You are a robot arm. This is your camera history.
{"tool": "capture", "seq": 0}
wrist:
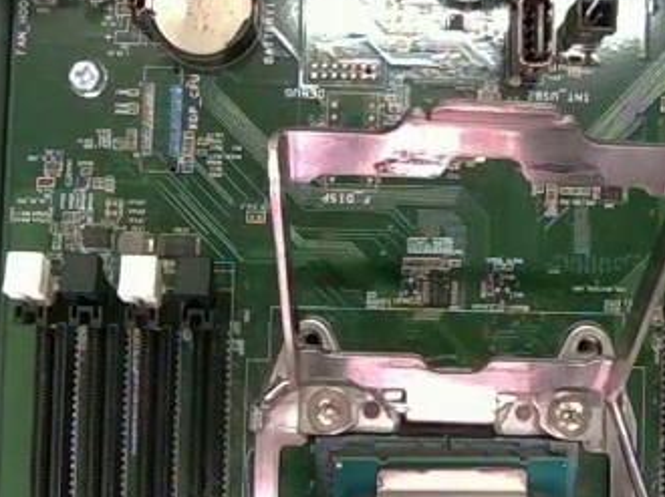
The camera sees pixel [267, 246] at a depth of 164 mm.
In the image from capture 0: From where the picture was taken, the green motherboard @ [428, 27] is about 163 mm away.
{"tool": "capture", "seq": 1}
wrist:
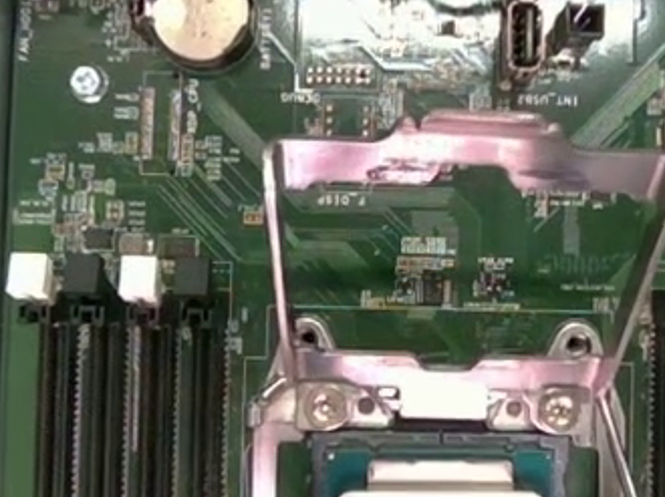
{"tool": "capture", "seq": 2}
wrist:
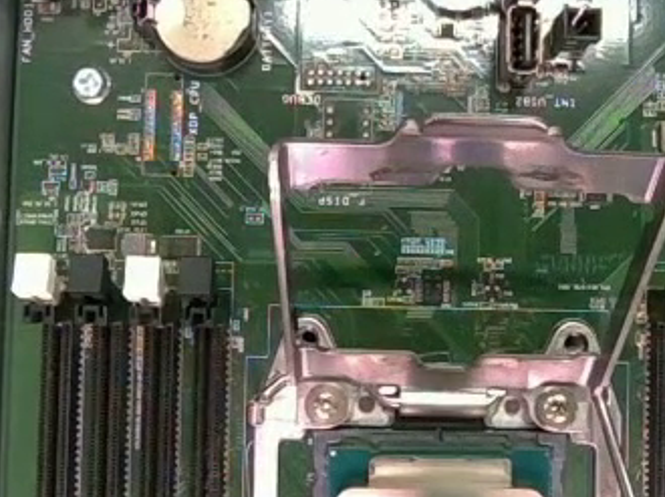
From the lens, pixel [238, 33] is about 166 mm away.
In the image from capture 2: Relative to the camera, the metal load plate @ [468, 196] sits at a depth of 168 mm.
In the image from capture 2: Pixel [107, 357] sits 168 mm from the camera.
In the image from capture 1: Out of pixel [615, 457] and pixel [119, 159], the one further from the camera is pixel [119, 159].
